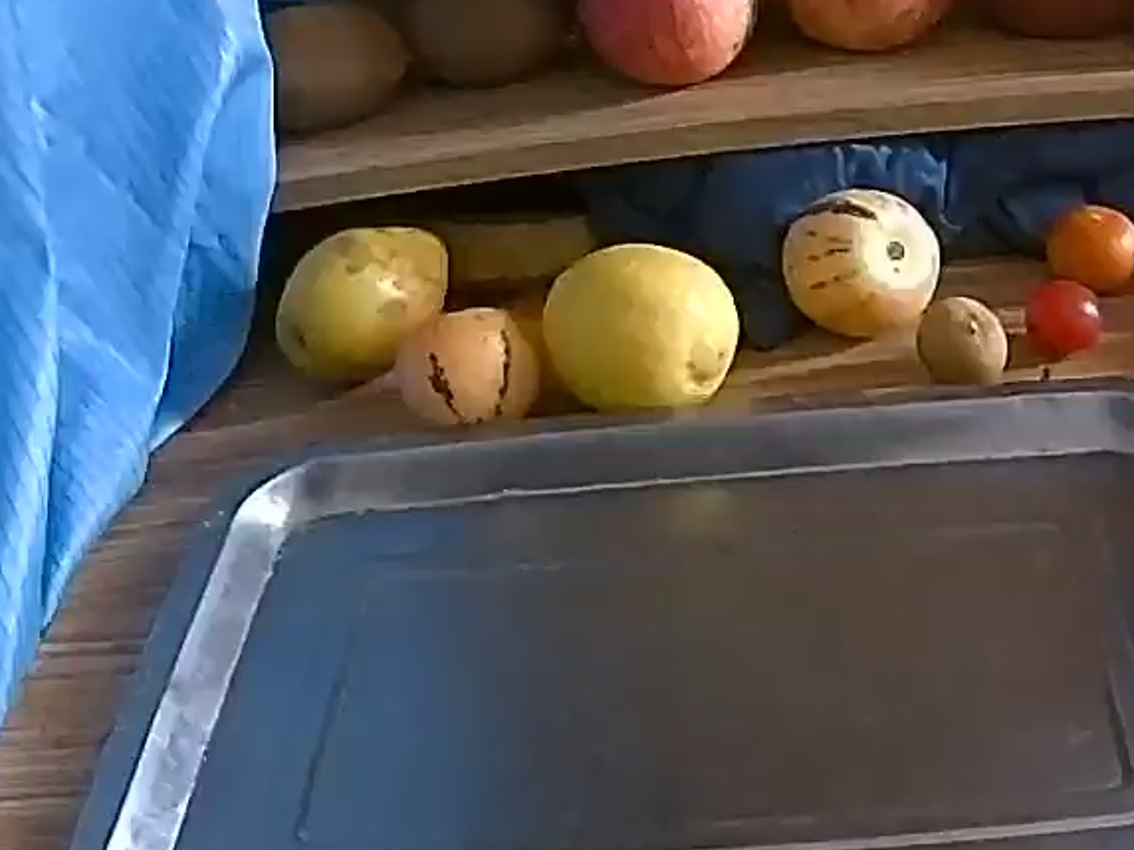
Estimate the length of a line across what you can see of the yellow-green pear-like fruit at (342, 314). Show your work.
Real span ≈ 6.5 cm
Endpoints: (294, 368), (422, 229)
Span in pixels = √((422 - 294)² + (368 - 229)²) = 189 px
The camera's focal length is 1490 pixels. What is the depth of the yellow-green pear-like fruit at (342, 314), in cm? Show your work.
Distance = focal length × real span / span in pixels = 1490 × 6.5 / 189 = 51.2 cm
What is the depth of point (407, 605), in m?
0.41
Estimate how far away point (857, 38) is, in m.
0.51
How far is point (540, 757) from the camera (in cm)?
35.7
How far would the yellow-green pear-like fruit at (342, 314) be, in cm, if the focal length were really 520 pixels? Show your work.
Distance = focal length × real span / span in pixels = 520 × 6.5 / 189 = 17.9 cm
